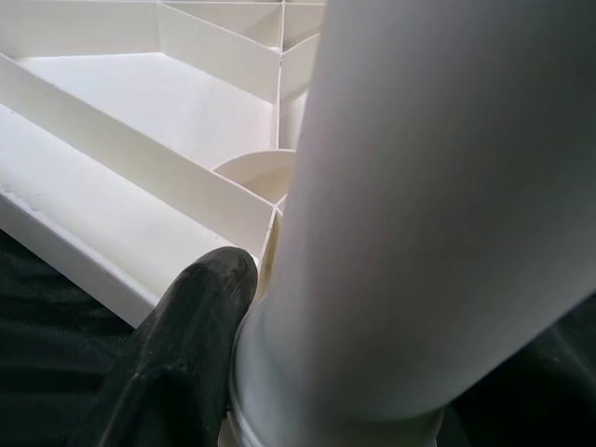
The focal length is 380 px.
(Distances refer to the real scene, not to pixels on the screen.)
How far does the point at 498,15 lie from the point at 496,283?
1.30 inches

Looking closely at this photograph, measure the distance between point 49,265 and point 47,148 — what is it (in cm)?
6.6

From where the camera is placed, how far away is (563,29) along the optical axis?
3.5 centimetres

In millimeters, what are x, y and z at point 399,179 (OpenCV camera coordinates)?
(13, -5, 47)

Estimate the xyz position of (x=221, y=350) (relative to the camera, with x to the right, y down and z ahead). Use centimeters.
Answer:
(-1.2, 2.2, 6.2)

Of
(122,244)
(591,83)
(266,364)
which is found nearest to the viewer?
(591,83)

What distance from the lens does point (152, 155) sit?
0.517ft

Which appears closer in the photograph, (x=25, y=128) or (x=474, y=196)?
(x=474, y=196)

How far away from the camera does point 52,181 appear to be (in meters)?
0.164

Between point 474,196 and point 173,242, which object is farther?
point 173,242

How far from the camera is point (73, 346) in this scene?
0.418ft

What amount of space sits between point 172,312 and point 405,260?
3.8 centimetres

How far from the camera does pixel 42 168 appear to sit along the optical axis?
0.168m

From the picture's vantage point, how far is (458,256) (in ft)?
0.162

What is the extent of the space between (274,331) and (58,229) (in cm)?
9.6

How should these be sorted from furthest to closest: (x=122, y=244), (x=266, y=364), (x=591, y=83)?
(x=122, y=244) → (x=266, y=364) → (x=591, y=83)

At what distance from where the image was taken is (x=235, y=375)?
0.222 ft

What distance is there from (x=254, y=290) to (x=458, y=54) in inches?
2.48

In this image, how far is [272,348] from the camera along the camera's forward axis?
6.2 centimetres

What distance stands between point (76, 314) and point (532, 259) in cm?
14.1

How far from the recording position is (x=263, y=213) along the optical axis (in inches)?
5.50

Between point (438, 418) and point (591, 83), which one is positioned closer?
point (591, 83)

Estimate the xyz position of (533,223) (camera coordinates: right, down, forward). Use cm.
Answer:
(2.8, 0.1, 4.5)
